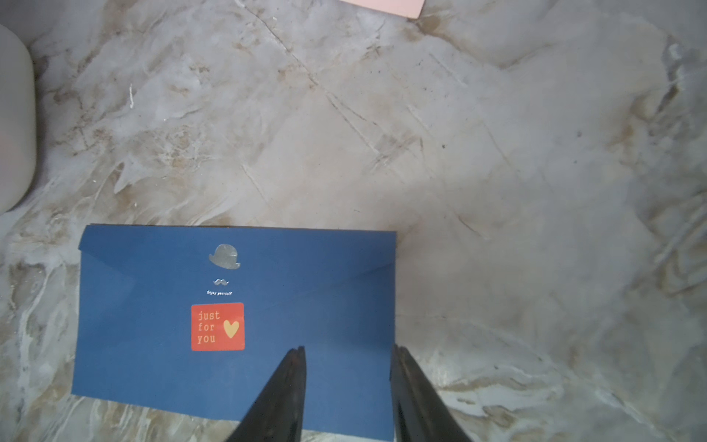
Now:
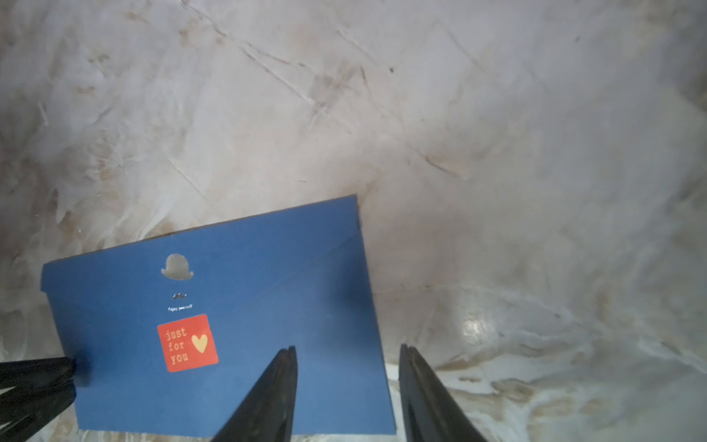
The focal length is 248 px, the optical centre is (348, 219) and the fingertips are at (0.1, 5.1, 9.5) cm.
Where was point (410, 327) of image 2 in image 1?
[424, 348]
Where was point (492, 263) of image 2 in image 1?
[496, 308]
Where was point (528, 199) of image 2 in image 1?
[529, 265]
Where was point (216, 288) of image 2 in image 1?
[258, 282]
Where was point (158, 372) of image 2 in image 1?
[179, 348]
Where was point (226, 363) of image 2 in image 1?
[250, 352]
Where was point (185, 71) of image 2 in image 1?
[275, 100]
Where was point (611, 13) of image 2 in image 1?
[599, 151]
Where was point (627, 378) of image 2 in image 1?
[585, 418]
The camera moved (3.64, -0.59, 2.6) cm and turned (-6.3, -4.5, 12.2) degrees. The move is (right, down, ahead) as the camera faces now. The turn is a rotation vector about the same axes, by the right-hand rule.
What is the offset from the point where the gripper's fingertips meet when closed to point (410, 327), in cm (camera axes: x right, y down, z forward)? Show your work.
Same point in image 1: (424, 348)
Lens distortion: small
Corrected for the turn = (424, 348) rotated by (6.3, 4.5, -12.2) degrees = (464, 298)
Disparity in x = 464 - 410 = 54 px
Pixels from centre = 464 - 348 = 116 px
Depth = (focal length * move right - pixels from centre * move ahead) / disparity = (248 * 3.64 - 116 * 2.6) / 54 = (902.72 - 301.6) / 54 = 601.12 / 54 = 11.1 cm
Right of the camera ≈ 2.8 cm
Down from the camera ≈ 4.5 cm
From the fingertips = (right, down, depth) - fingertips = (2.8, 4.5, 11.1) - (0.1, 5.1, 9.5) = (2.7, -0.6, 1.6) cm
Would closing now pinch that exact spot? no
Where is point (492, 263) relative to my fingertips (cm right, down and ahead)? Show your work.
Same point in image 1: (496, 308)
Lens distortion: small
Corrected for the turn = (496, 308) rotated by (6.3, 4.5, -12.2) degrees = (533, 247)
Disparity in x = 533 - 492 = 41 px
Pixels from centre = 533 - 348 = 185 px
Depth = (focal length * move right - pixels from centre * move ahead) / disparity = (248 * 3.64 - 185 * 2.6) / 41 = (902.72 - 481) / 41 = 421.72 / 41 = 10.3 cm
Right of the camera = (x - centre x) * depth / focal length = (492 - 348) * 10.3 / 248 = 6.0 cm
Down from the camera = (y - centre y) * depth / focal length = (263 - 219) * 10.3 / 248 = 1.8 cm
From the fingertips = (right, down, depth) - fingertips = (6.0, 1.8, 10.3) - (0.1, 5.1, 9.5) = (5.9, -3.3, 0.8) cm
Would closing now pinch that exact spot? no
